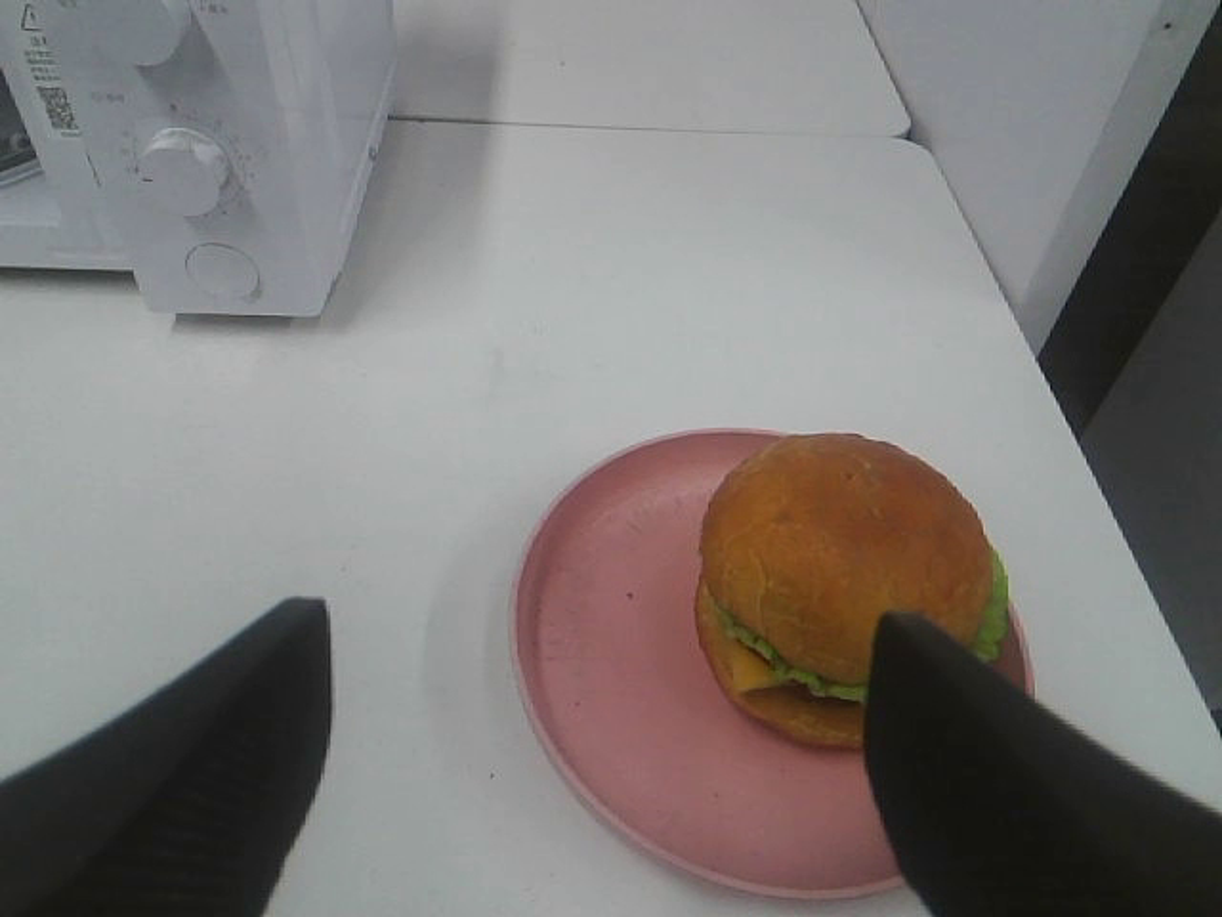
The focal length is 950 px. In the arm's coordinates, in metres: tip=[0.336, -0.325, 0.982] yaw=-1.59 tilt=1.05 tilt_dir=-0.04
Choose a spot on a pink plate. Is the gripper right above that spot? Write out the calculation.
Pink plate: at (611, 652)
Where the gripper would land: below the image
Error right in the image ≈ 0.018 m
Error up in the image ≈ 0.119 m
Image right, in the arm's axes = (cos(yaw), sin(yaw)) = (cos(-1.59), sin(-1.59)) = (-0.019, -1.000)
Image up, in the arm's axes = (-sin(yaw), cos(yaw)) = (1.000, -0.019)
Move = error right · image right + error up · image up = 0.018 · (-0.019, -1.000) + 0.119 · (1.000, -0.019) = (0.119, -0.020) m
New position = tip + move = (0.336, -0.325) + (0.119, -0.020) = (0.455, -0.345) m
Length of the move = √(0.119² + (-0.020)²) = 0.121 m
Lined up (within 0.02 m)? 0.121 ≥ 0.02, so no
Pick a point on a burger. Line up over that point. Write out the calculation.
Burger: at (844, 554)
Where the gripper would land: below the image
Error right in the image ≈ 0.084 m
Error up in the image ≈ 0.105 m
Image right, in the arm's axes = (cos(yaw), sin(yaw)) = (cos(-1.59), sin(-1.59)) = (-0.019, -1.000)
Image up, in the arm's axes = (-sin(yaw), cos(yaw)) = (1.000, -0.019)
Move = error right · image right + error up · image up = 0.084 · (-0.019, -1.000) + 0.105 · (1.000, -0.019) = (0.103, -0.086) m
New position = tip + move = (0.336, -0.325) + (0.103, -0.086) = (0.439, -0.411) m
Length of the move = √(0.103² + (-0.086)²) = 0.134 m
Lined up before the move (within 0.02 m)? 0.134 ≥ 0.02, so no
